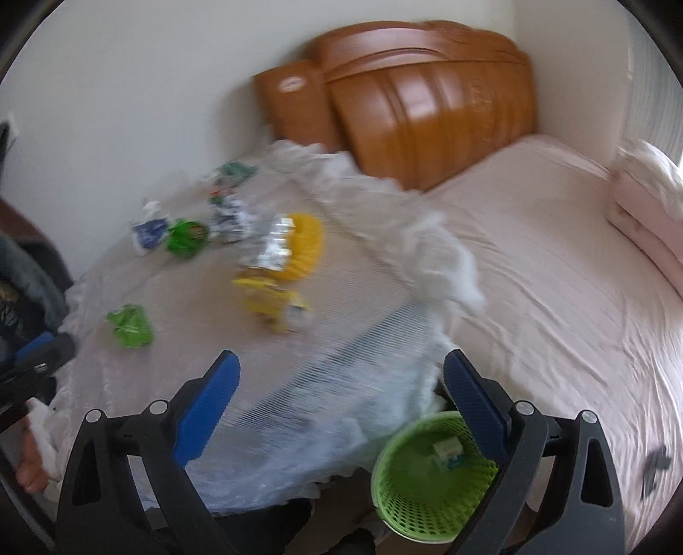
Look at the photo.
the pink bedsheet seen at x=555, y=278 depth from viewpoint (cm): 54.0
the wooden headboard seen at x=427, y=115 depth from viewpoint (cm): 63.8
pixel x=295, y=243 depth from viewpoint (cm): 27.5
